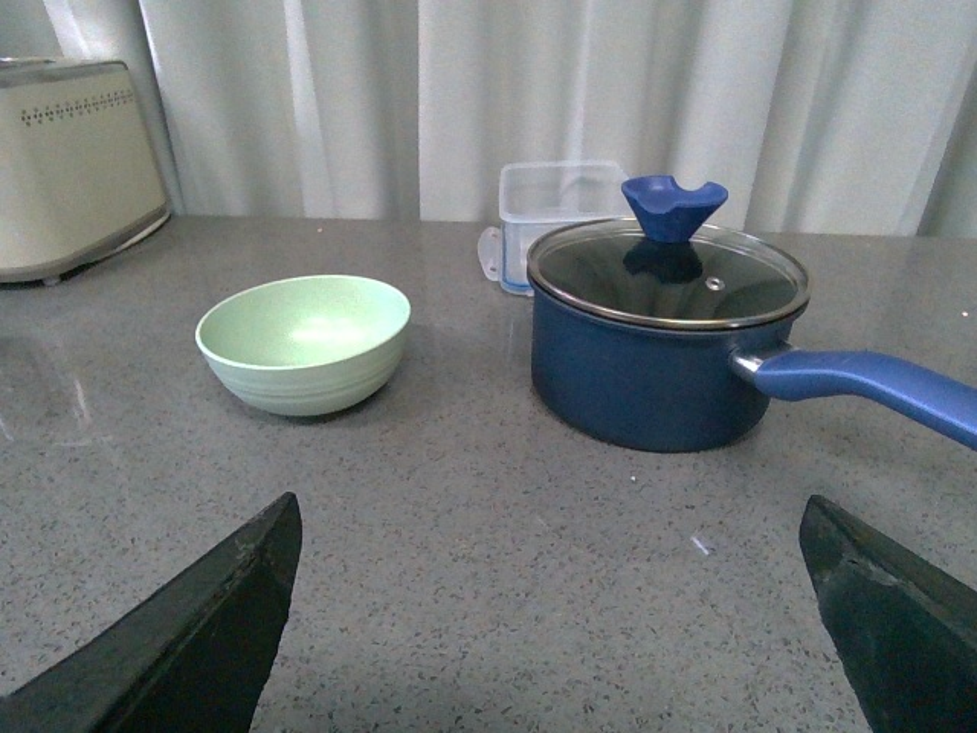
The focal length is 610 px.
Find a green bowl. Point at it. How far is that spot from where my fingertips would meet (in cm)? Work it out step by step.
Where the fingertips would meet: pixel (536, 510), depth ≈ 10.0 cm
Green bowl: pixel (310, 344), depth ≈ 45.0 cm
Ahead = object depth - fingertip depth = 45.0 - 10.0 = 35.0 cm
Right of the fingertips ≈ -14.0 cm
Down from the fingertips ≈ -4.4 cm
Total distance = √(ahead² + right² + down²) = √(35.0² + (-14.0)² + (-4.4)²) = 38.0 cm
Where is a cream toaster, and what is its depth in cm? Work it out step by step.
Pixel: (83, 194)
Edges: (84, 61), (84, 263)
Size in pixels = 263 - 61 = 202 px
Actual size ≈ 20.1 cm
Distance from the camera = focal length × actual size / size in pixels = 610 × 20.1 / 202 = 60.7 cm
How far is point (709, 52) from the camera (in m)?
0.638
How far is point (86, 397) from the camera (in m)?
0.418
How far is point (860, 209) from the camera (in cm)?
71.7
